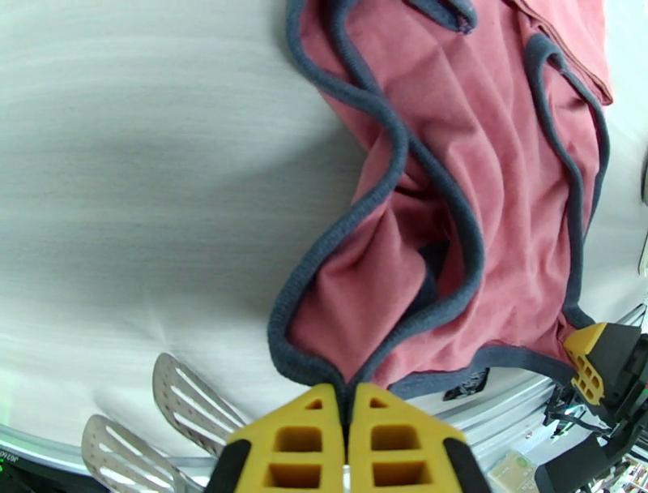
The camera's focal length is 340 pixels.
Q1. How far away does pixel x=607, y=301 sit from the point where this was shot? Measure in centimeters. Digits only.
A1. 31.1

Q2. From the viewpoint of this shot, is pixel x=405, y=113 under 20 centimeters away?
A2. yes

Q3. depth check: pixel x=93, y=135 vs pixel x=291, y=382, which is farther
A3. pixel x=291, y=382

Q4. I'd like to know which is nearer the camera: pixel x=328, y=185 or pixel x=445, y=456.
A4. pixel x=445, y=456

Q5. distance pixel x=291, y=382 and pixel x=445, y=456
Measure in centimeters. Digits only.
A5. 10.8

